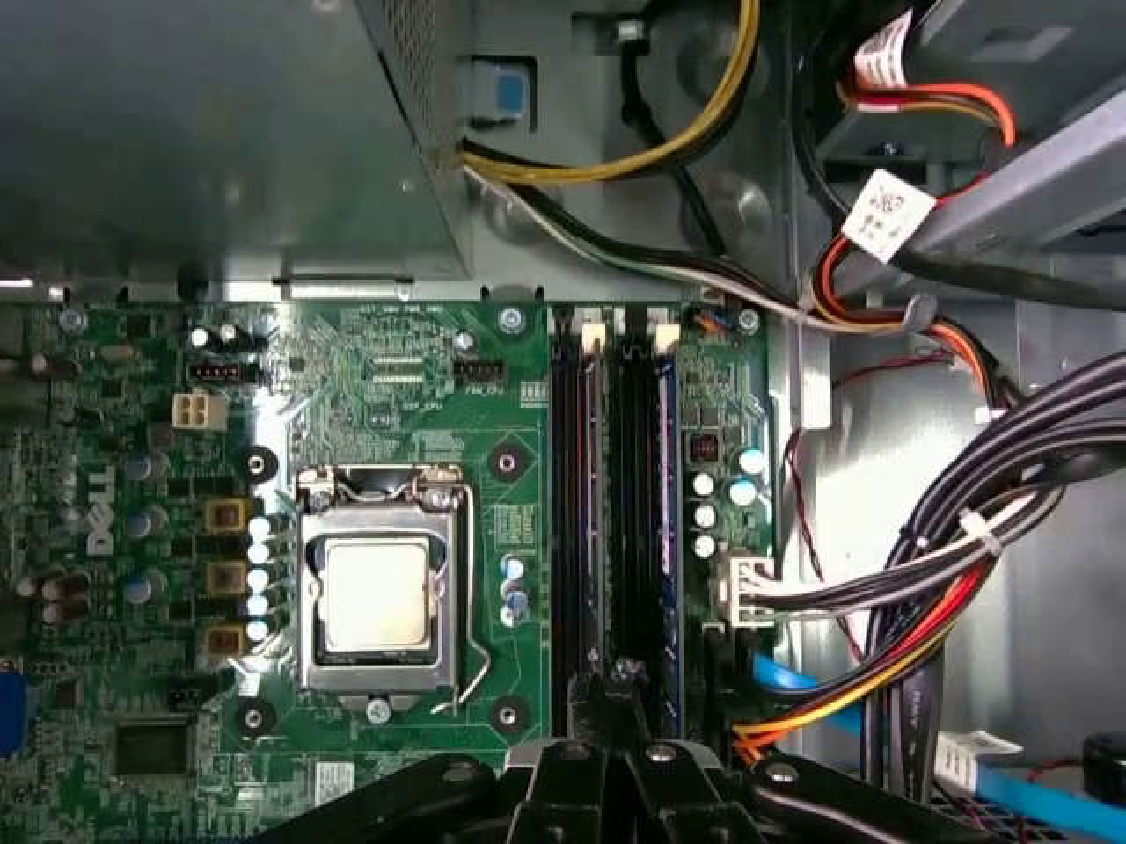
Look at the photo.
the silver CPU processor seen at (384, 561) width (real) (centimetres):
4.7
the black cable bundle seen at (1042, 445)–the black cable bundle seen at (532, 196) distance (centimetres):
14.5
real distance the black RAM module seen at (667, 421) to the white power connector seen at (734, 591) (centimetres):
5.0
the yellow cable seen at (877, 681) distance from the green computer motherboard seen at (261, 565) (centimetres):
16.8
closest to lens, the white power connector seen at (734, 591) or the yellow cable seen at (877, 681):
yellow cable
